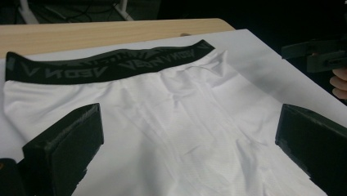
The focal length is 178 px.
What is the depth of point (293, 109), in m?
0.079
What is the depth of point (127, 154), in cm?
18.2
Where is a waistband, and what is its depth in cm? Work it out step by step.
Position in the image: (106, 67)
Edge pixels: (6, 70), (200, 58)
Size in pixels = √((200 - 6)² + (70 - 58)²) = 194 px
Real size ≈ 28.4 cm
Depth = focal length · real size / size in pixels = 178 · 28.4 / 194 = 26.1 cm
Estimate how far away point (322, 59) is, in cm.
24.2
